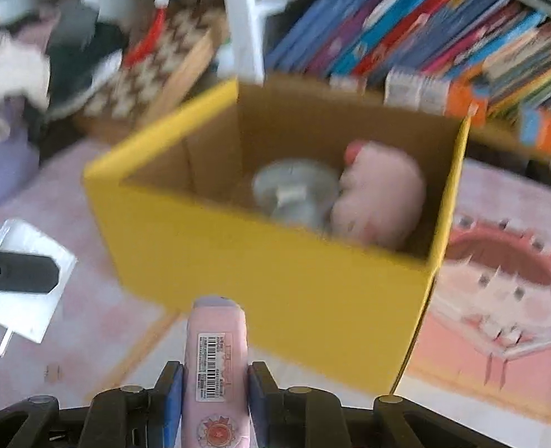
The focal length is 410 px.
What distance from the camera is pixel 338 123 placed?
393mm

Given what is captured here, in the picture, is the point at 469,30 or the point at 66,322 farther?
the point at 469,30

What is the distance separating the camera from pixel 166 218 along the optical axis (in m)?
0.253

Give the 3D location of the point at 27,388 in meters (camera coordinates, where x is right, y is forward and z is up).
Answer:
(-0.189, 0.260, -0.124)

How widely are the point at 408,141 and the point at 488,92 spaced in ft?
0.902

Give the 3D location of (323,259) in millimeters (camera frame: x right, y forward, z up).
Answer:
(24, 211, -18)

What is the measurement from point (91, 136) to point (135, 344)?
42.5 centimetres

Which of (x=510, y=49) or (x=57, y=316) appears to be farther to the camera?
(x=510, y=49)

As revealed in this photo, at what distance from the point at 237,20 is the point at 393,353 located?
0.520 m

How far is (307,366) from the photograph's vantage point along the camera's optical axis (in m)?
0.277

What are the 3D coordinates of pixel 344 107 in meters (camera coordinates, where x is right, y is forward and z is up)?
(0.067, 0.382, 0.110)

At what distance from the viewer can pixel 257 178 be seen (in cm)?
39.7

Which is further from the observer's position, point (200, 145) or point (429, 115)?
point (200, 145)

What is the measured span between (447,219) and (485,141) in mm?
370

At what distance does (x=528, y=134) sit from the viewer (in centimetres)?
47.3

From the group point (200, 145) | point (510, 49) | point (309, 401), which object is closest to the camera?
point (309, 401)

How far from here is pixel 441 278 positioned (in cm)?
34.6

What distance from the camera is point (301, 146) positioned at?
16.84 inches

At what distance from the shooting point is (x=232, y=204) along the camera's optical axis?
0.441m

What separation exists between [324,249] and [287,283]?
3.8 centimetres

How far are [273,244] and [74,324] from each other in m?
0.204

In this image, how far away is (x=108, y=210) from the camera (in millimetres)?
280

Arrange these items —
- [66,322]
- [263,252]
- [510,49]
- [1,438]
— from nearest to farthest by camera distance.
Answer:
[1,438]
[263,252]
[66,322]
[510,49]
